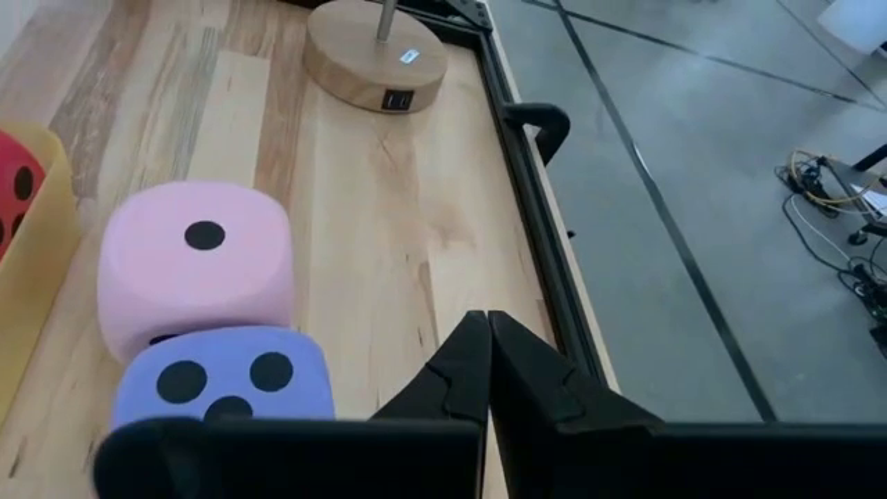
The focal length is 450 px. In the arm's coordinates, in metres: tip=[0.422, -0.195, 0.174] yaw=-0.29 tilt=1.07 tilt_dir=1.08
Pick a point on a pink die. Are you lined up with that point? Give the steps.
Pink die: pixel (196, 258)
Spot straight below the gripper: (349, 482)
Error right in the picture ≈ -0.095 m
Error up in the picture ≈ 0.070 m
Picture right, in the arm's axes = (cos(yaw), sin(yaw)) = (cos(-0.29), sin(-0.29)) = (0.958, -0.286)
Picture up, in the arm's axes = (-sin(yaw), cos(yaw)) = (0.286, 0.958)
Move = error right · picture right + error up · picture up = -0.095 · (0.958, -0.286) + 0.070 · (0.286, 0.958) = (-0.071, 0.094) m
New position = tip + move = (0.422, -0.195) + (-0.071, 0.094) = (0.351, -0.101) m
Length of the move = √((-0.071)² + 0.094²) = 0.118 m
Lined up (within 0.02 m)? 0.118 ≥ 0.02, so no
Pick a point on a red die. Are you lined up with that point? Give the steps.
Red die: pixel (22, 175)
Spot straight below the gripper: (349, 482)
Error right in the picture ≈ -0.187 m
Error up in the picture ≈ 0.111 m
Picture right, in the arm's axes = (cos(yaw), sin(yaw)) = (cos(-0.29), sin(-0.29)) = (0.958, -0.286)
Picture up, in the arm's axes = (-sin(yaw), cos(yaw)) = (0.286, 0.958)
Move = error right · picture right + error up · picture up = -0.187 · (0.958, -0.286) + 0.111 · (0.286, 0.958) = (-0.147, 0.160) m
New position = tip + move = (0.422, -0.195) + (-0.147, 0.160) = (0.275, -0.035) m
Length of the move = √((-0.147)² + 0.160²) = 0.217 m
Lined up (within 0.02 m)? 0.217 ≥ 0.02, so no
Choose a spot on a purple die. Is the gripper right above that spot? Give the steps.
Purple die: pixel (244, 372)
Spot straight below the gripper: (349, 482)
Error right in the picture ≈ -0.061 m
Error up in the picture ≈ 0.022 m
Picture right, in the arm's axes = (cos(yaw), sin(yaw)) = (cos(-0.29), sin(-0.29)) = (0.958, -0.286)
Picture up, in the arm's axes = (-sin(yaw), cos(yaw)) = (0.286, 0.958)
Move = error right · picture right + error up · picture up = -0.061 · (0.958, -0.286) + 0.022 · (0.286, 0.958) = (-0.052, 0.039) m
New position = tip + move = (0.422, -0.195) + (-0.052, 0.039) = (0.370, -0.156) m
Length of the move = √((-0.052)² + 0.039²) = 0.065 m
Lined up (within 0.02 m)? 0.065 ≥ 0.02, so no
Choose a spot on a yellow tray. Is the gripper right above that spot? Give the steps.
Yellow tray: pixel (38, 255)
Spot straight below the gripper: (349, 482)
Error right in the picture ≈ -0.169 m
Error up in the picture ≈ 0.077 m
Picture right, in the arm's axes = (cos(yaw), sin(yaw)) = (cos(-0.29), sin(-0.29)) = (0.958, -0.286)
Picture up, in the arm's axes = (-sin(yaw), cos(yaw)) = (0.286, 0.958)
Move = error right · picture right + error up · picture up = -0.169 · (0.958, -0.286) + 0.077 · (0.286, 0.958) = (-0.140, 0.122) m
New position = tip + move = (0.422, -0.195) + (-0.140, 0.122) = (0.282, -0.073) m
Length of the move = √((-0.140)² + 0.122²) = 0.186 m
Lined up (within 0.02 m)? 0.186 ≥ 0.02, so no
